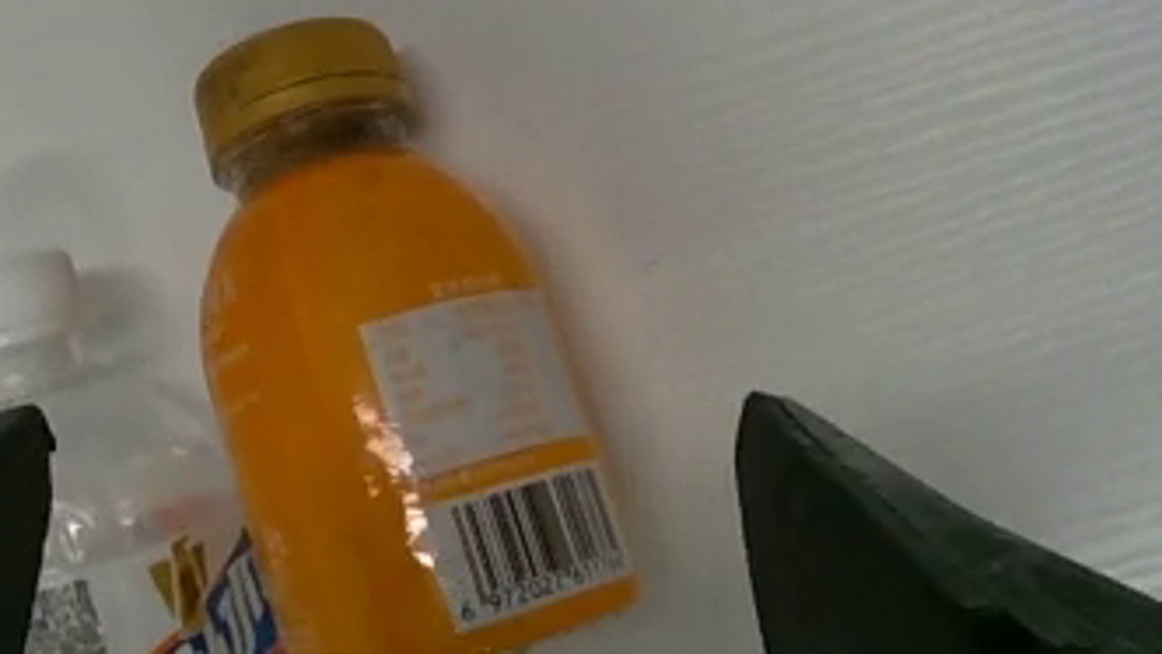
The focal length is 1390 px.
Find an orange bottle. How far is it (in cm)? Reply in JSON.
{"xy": [404, 400], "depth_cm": 22.9}
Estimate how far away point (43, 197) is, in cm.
31.7
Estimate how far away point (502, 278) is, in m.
0.245
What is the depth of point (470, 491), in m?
0.225
